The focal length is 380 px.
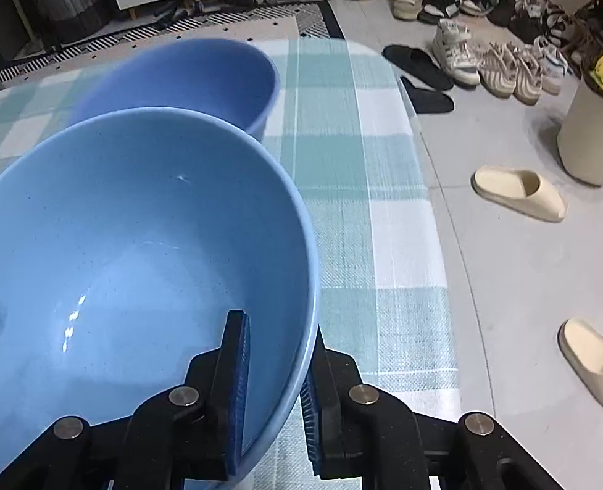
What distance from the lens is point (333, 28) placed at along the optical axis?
1.259 metres

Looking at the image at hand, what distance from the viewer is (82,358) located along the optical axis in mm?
159

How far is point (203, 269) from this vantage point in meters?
0.171

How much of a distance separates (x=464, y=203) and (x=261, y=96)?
70.2cm

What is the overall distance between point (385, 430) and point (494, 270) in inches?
31.02

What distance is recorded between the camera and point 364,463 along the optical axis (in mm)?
67

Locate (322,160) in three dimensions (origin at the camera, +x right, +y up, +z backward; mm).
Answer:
(19, 73, -324)

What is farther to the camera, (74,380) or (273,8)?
(273,8)

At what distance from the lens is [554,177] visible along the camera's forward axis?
0.869m

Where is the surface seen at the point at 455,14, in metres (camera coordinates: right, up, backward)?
(0.677, 0.959, -1.295)

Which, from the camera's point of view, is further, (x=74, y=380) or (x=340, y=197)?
(x=340, y=197)

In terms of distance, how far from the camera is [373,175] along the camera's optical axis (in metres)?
0.313

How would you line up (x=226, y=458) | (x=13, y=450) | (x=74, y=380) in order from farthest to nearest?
(x=74, y=380), (x=13, y=450), (x=226, y=458)

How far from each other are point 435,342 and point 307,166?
0.178 meters

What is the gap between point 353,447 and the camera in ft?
0.228

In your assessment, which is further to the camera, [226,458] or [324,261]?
[324,261]

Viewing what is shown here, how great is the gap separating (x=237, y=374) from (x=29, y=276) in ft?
0.451

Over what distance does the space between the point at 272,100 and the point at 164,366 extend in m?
0.173

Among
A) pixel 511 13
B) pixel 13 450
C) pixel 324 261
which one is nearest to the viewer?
pixel 13 450

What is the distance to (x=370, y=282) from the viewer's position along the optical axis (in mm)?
264

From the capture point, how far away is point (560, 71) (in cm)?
96.9

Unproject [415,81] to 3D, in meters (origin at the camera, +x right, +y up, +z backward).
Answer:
(0.362, 0.502, -1.069)

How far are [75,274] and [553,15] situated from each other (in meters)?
1.921
